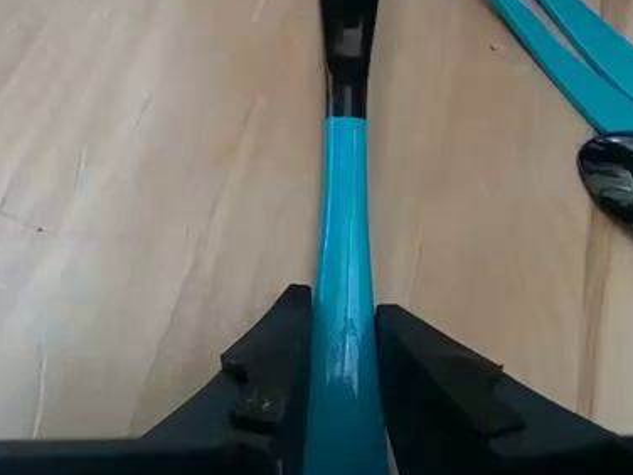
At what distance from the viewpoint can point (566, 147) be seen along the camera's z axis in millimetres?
137

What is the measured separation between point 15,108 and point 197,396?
7.3cm

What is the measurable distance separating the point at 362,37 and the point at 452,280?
5.7cm

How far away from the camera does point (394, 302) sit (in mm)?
111

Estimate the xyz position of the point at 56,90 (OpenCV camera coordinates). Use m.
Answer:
(-0.053, -0.030, 0.108)

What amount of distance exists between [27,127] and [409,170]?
80 mm

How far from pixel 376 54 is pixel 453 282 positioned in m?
0.06

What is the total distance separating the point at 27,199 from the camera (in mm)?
100

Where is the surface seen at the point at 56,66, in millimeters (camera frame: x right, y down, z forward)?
(-54, -35, 110)

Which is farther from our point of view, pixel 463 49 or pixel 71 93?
pixel 463 49

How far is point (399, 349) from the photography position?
8.6 centimetres

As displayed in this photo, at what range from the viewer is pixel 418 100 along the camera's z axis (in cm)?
13.1

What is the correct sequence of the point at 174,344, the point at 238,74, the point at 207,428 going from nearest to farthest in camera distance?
1. the point at 207,428
2. the point at 174,344
3. the point at 238,74

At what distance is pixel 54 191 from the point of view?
102 mm

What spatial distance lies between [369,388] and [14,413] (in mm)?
60

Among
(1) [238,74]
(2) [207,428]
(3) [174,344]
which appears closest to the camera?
(2) [207,428]

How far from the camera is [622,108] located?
0.471 feet

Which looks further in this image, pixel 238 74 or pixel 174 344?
pixel 238 74

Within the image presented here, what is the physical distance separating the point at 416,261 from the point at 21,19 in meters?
0.10

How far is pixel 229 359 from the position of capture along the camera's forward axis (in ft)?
0.26

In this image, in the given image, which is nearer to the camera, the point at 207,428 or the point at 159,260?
the point at 207,428

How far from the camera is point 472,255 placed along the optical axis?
11.8 centimetres

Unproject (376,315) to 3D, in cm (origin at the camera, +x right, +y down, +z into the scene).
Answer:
(1.1, 1.4, 10.2)
